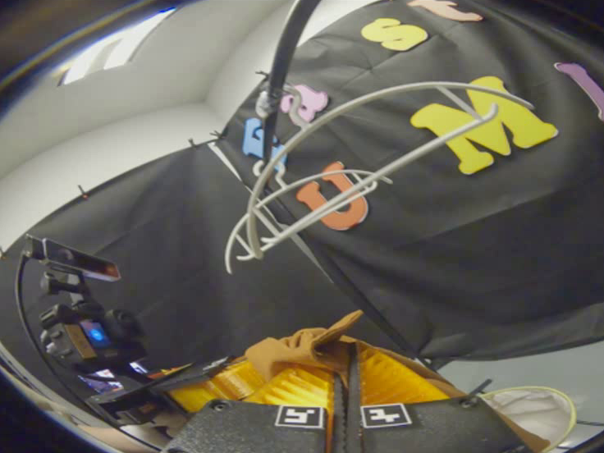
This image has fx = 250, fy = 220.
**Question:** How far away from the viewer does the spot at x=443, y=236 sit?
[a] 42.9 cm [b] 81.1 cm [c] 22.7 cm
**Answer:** b

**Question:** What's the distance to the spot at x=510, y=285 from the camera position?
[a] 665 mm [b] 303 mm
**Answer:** a

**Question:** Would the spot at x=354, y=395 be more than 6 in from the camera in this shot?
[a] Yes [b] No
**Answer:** b

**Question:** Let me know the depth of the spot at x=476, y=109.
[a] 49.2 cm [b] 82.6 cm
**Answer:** a

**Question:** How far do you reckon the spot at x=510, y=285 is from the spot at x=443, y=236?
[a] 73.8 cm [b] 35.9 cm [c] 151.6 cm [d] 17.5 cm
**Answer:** b

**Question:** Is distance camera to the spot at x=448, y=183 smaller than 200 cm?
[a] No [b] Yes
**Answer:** b

